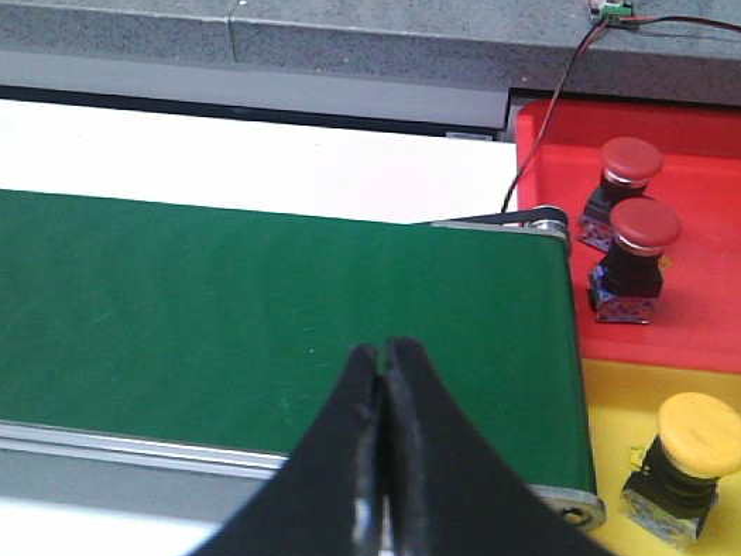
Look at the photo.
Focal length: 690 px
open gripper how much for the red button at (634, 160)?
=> roughly 3.6 centimetres
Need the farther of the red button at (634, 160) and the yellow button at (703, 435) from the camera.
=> The red button, I'd say.
